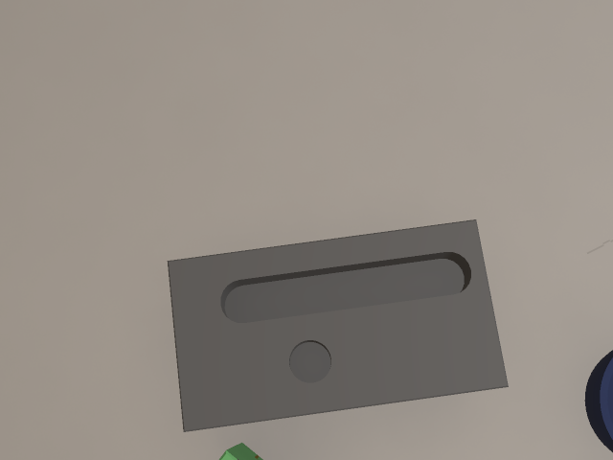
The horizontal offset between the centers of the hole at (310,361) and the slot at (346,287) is 2.9 cm.
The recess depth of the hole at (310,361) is 0.8 cm.
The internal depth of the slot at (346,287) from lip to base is 1.3 cm.
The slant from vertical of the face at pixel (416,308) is 90 degrees.
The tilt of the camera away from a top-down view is 13 degrees.
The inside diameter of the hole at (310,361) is 1.5 cm.
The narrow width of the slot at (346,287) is 1.6 cm.
